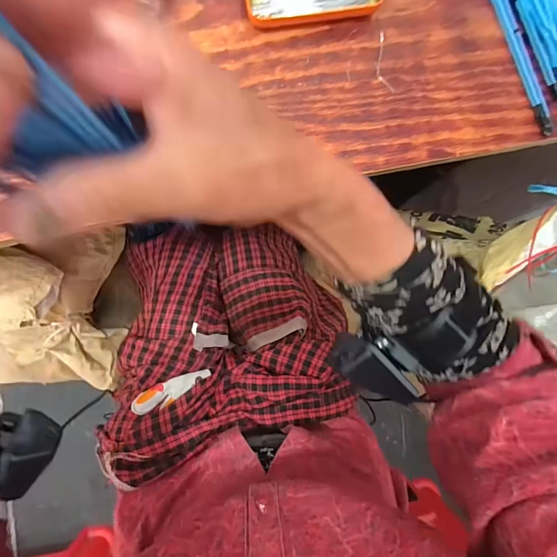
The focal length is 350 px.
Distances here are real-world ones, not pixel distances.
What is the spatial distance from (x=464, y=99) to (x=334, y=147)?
0.156 m

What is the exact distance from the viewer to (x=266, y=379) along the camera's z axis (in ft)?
1.559

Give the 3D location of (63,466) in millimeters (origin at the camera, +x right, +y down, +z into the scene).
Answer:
(-633, 549, 989)

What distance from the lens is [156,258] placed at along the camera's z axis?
574 mm

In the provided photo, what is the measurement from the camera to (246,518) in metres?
0.285

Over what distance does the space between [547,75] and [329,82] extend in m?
0.240

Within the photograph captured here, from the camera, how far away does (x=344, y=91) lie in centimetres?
38.1

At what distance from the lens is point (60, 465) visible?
0.987 m

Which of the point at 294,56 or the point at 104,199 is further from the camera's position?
the point at 294,56

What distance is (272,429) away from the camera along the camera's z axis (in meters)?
0.479

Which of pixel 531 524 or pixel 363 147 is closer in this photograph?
pixel 531 524

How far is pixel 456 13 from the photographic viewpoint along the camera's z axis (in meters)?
0.414

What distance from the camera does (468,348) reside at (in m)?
0.235

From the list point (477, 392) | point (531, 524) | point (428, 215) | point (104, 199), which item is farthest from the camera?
point (428, 215)

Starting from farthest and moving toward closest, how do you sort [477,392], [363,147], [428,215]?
[428,215]
[363,147]
[477,392]

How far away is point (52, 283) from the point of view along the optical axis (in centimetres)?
55.0

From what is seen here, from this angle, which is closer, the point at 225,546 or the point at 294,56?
the point at 225,546

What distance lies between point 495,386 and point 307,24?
0.390m

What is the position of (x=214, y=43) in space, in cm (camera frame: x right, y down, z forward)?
(-7.0, -25.0, 36.5)

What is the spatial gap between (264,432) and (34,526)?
38.02 inches

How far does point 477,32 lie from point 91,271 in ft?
2.288

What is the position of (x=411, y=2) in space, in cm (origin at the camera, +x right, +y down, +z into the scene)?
(14.8, -31.4, 40.9)

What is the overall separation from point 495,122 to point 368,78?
0.474 feet
